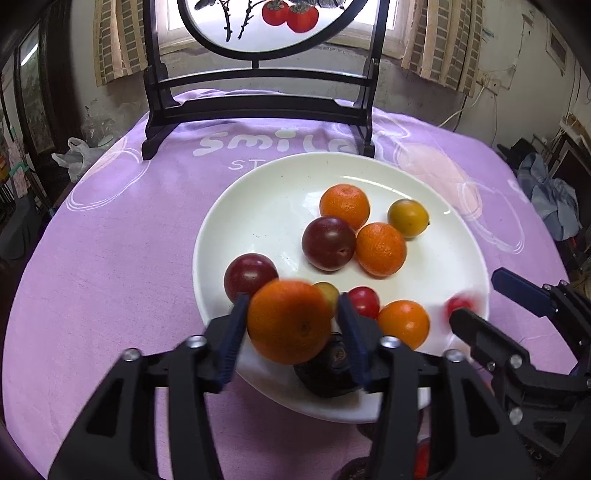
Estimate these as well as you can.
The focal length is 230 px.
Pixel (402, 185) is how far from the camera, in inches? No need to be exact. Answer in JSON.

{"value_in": 9}

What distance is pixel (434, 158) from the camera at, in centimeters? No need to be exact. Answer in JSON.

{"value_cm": 31}

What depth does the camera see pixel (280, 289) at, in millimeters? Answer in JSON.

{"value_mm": 97}

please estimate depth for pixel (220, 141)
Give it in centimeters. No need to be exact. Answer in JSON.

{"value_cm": 30}

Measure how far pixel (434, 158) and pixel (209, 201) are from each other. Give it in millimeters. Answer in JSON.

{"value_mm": 348}

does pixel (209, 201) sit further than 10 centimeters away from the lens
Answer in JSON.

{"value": true}

